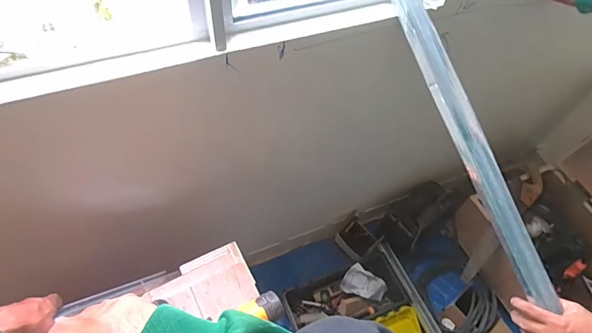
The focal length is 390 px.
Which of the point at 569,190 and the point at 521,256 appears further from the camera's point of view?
the point at 569,190

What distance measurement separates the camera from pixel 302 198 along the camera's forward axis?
53.77 inches

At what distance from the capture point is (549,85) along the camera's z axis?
5.125ft

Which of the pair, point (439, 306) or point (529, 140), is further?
point (529, 140)

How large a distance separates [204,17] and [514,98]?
151.3cm

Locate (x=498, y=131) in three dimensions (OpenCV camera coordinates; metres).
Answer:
(0.916, -0.156, 1.753)

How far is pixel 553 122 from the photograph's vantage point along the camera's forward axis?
5.246ft

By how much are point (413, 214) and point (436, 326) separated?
38.2 centimetres

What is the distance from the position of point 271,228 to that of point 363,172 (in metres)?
0.393

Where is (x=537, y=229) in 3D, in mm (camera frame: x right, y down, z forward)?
(779, 202, 1252)

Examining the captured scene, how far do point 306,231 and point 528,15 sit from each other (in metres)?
1.194

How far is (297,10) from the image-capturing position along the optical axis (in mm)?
701

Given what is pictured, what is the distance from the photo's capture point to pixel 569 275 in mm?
1299

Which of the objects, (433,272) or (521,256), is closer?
(521,256)

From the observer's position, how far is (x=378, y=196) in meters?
1.510

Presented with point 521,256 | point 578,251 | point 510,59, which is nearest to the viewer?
point 521,256

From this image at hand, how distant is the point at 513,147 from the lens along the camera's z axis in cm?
171.9

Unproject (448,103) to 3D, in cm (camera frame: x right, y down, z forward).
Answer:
(29.0, -12.0, 73.5)

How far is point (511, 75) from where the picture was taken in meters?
1.644

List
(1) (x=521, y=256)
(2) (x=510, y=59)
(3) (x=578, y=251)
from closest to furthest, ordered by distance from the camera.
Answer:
(1) (x=521, y=256), (3) (x=578, y=251), (2) (x=510, y=59)

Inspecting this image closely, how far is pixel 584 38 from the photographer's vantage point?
1.409 meters

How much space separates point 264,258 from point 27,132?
3.039 feet

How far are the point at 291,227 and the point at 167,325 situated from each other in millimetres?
1188
